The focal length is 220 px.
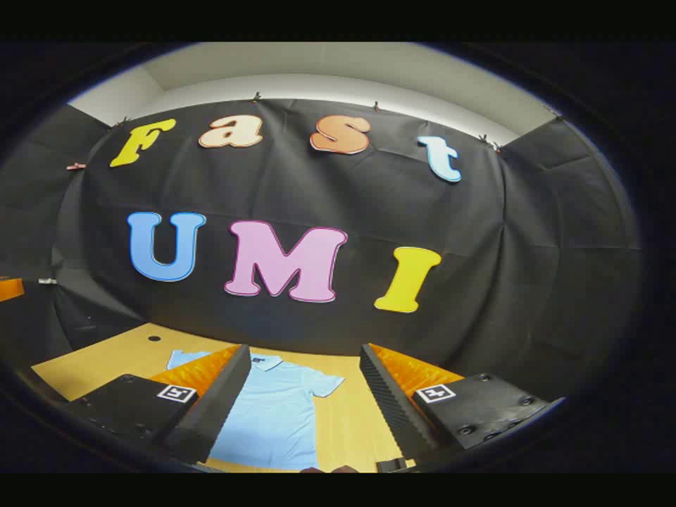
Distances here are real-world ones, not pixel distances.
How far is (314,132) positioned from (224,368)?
69.2 centimetres

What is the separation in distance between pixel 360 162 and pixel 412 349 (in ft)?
2.693

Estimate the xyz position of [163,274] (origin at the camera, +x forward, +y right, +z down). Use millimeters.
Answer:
(560, -616, 70)

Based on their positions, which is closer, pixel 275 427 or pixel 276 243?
pixel 275 427

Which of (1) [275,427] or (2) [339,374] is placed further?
(2) [339,374]

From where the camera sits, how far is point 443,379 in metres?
0.079

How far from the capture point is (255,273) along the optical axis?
61.9 cm

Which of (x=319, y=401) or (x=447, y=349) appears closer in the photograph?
(x=319, y=401)

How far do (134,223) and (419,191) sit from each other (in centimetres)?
101.2

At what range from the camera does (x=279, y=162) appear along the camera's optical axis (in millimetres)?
552

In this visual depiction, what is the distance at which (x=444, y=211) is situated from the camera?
0.641m

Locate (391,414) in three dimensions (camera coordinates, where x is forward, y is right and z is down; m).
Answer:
(0.068, 0.031, 0.084)

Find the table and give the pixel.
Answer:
(100, 366)

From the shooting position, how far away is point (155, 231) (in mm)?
522

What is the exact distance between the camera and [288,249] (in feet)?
2.015

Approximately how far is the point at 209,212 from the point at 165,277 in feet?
1.074

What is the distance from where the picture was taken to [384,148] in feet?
1.912

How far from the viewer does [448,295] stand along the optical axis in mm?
721
